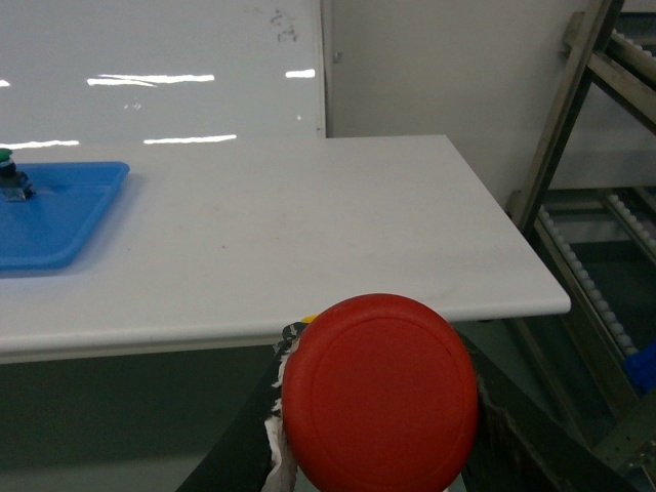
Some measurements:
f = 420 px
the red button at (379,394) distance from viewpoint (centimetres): 7
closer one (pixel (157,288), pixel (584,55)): pixel (157,288)
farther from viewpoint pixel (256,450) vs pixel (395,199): pixel (395,199)
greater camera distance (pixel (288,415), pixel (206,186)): pixel (206,186)
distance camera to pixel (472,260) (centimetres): 57
